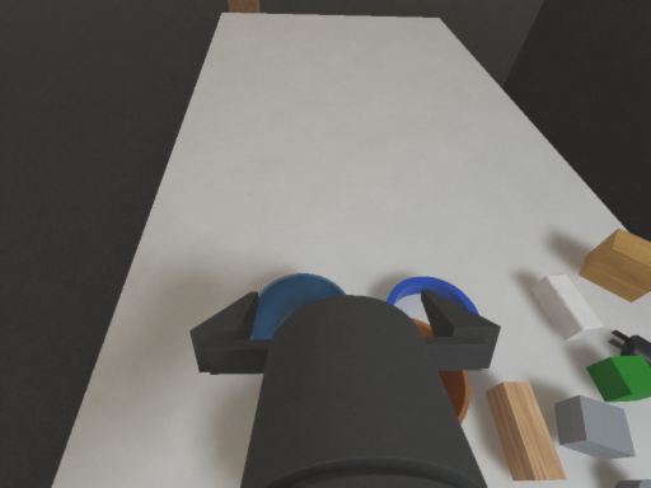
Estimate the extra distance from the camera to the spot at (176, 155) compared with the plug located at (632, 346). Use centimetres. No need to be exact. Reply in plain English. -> 17 cm behind.
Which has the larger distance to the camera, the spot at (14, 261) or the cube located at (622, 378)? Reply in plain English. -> the spot at (14, 261)
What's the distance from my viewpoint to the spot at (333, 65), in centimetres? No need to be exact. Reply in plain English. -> 69 cm, roughly.
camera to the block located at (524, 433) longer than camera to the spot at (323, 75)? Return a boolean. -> false
